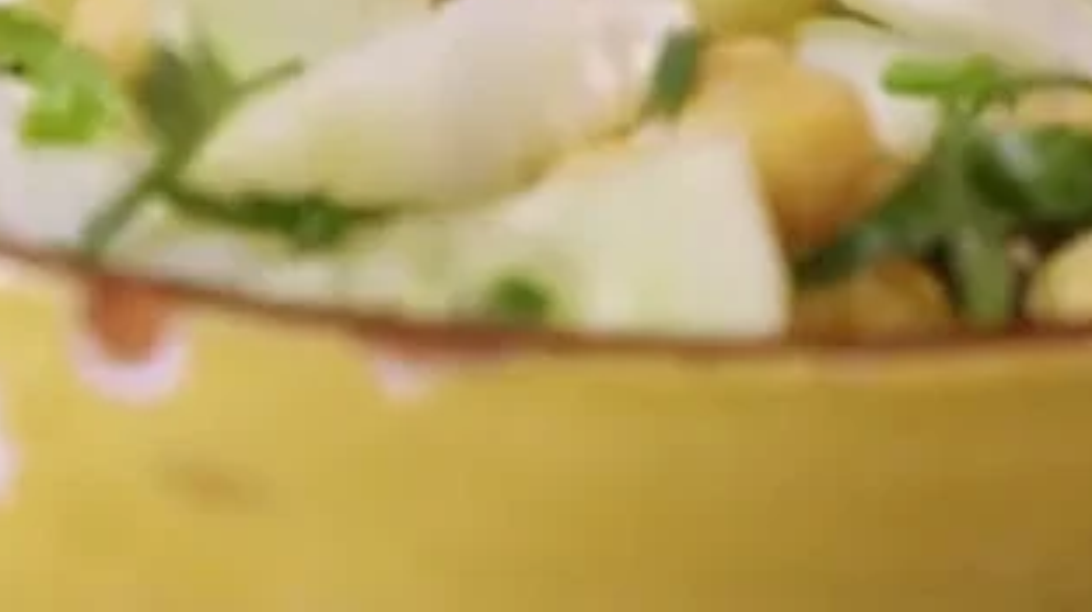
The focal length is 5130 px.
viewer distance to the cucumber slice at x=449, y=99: 28.5 centimeters
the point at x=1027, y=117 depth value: 29.3 centimeters
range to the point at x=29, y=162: 28.6 centimeters
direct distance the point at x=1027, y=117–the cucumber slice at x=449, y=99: 3.3 centimeters
